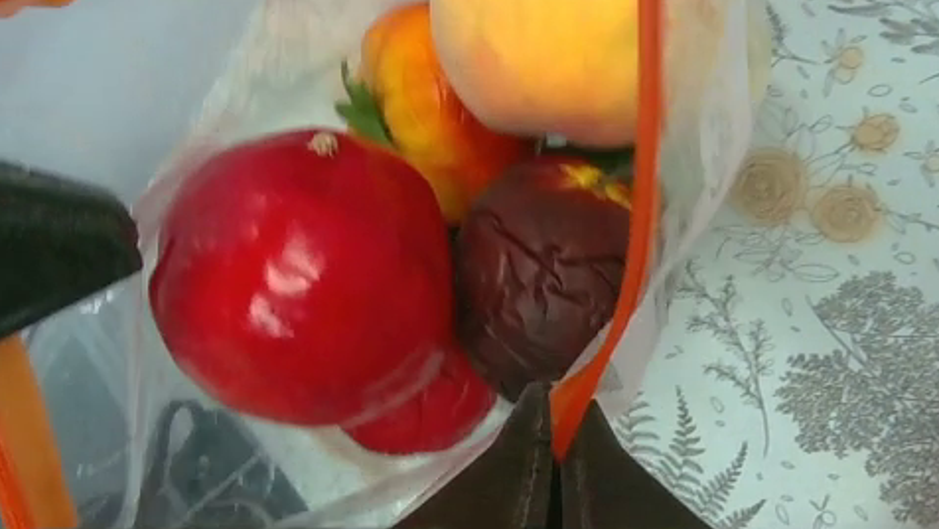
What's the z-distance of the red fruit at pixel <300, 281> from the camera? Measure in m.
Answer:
approx. 0.164 m
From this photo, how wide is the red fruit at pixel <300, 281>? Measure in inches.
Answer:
approx. 2.7 in
